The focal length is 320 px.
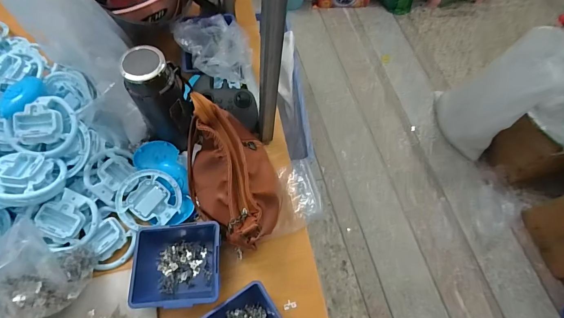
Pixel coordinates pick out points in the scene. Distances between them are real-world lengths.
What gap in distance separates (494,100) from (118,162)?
1.189 m

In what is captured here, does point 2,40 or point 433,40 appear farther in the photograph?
point 433,40

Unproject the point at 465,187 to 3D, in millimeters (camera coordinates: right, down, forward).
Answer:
(733, 115, 1260)

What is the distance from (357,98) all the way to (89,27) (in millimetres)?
1196

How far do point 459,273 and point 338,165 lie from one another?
0.608m

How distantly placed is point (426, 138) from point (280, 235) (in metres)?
1.067

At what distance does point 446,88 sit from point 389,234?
0.764 meters

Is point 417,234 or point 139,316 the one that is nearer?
point 139,316

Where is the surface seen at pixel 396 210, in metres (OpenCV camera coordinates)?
(0.466, 0.209, 1.288)

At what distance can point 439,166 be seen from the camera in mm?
1334

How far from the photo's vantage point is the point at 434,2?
1.700 m

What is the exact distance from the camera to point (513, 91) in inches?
41.14

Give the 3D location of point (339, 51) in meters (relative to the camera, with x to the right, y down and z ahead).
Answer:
(0.292, -0.543, 1.597)

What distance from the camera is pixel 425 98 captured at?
4.942 ft

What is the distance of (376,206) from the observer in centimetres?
129.8

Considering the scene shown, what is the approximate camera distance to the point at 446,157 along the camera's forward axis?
1.328 meters

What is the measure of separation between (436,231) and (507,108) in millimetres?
510

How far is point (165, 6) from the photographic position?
2.095 feet

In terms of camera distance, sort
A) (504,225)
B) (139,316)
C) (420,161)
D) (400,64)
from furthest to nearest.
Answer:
(400,64) > (420,161) > (504,225) > (139,316)

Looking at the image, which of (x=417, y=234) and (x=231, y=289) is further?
(x=417, y=234)

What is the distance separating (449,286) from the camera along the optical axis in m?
1.167

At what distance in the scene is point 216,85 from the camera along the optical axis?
64.4cm

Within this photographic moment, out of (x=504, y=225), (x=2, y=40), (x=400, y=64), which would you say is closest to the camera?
(x=2, y=40)
